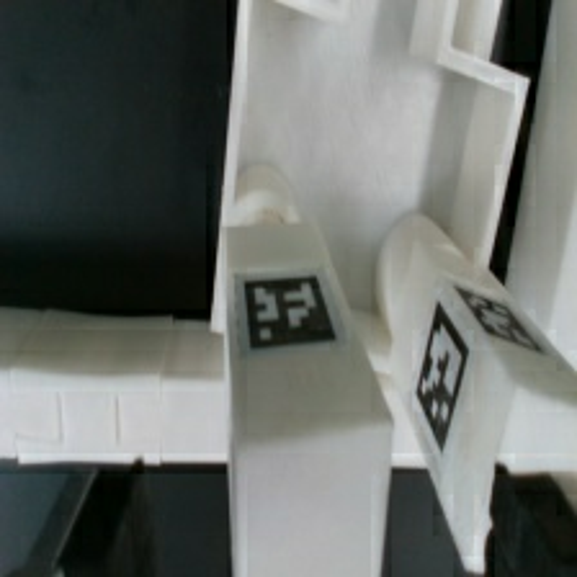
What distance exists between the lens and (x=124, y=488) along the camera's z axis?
0.076 metres

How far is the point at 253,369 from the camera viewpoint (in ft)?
0.282

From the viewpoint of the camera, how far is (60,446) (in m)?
0.149

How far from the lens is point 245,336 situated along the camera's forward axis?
9.3 cm

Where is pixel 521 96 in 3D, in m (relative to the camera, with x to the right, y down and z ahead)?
(0.081, -0.037, 0.145)

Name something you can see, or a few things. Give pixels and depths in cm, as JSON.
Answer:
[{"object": "tagged post", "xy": [292, 387], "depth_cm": 8.3}]

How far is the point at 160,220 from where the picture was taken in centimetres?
16.7

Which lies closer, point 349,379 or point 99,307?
point 349,379

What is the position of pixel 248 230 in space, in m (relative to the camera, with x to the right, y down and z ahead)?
(-0.013, -0.009, 0.124)

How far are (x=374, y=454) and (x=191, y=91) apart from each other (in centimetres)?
11.5

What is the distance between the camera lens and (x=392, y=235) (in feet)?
0.578

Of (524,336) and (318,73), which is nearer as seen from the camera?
(524,336)

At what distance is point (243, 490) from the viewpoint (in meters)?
0.075

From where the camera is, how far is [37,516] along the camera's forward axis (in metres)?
0.189

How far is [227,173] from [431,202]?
0.298ft

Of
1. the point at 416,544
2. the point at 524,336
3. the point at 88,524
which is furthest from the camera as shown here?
the point at 416,544

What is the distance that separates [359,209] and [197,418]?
8.2 centimetres

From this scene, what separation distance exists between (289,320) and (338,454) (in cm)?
2.6
